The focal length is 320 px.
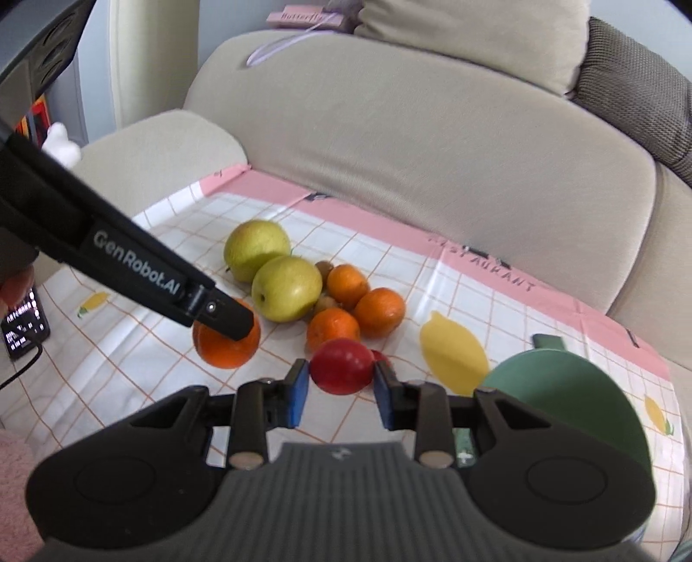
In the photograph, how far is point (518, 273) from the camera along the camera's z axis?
1.454 ft

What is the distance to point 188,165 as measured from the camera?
0.513m

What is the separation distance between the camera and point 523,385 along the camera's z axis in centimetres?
22.7

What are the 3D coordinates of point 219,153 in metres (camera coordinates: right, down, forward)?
(-0.240, -0.270, 0.568)

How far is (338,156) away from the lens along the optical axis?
528mm

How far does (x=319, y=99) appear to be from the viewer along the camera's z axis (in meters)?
0.506

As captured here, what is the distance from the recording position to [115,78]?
121.2 centimetres

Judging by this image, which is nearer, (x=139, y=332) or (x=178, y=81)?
(x=139, y=332)

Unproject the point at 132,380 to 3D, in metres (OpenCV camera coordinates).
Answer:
(-0.185, 0.080, 0.237)

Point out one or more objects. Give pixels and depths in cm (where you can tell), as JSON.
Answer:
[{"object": "phone", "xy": [24, 324]}, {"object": "red tomato", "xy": [342, 365], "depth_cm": 14.0}, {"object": "green colander", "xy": [571, 402], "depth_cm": 22.0}]

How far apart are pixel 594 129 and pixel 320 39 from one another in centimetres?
52.4

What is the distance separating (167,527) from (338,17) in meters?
0.756

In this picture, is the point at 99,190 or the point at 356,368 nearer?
the point at 356,368

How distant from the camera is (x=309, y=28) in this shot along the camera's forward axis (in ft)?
1.653

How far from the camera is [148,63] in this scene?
1299mm

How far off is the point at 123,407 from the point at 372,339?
0.237m

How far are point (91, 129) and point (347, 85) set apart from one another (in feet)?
5.737
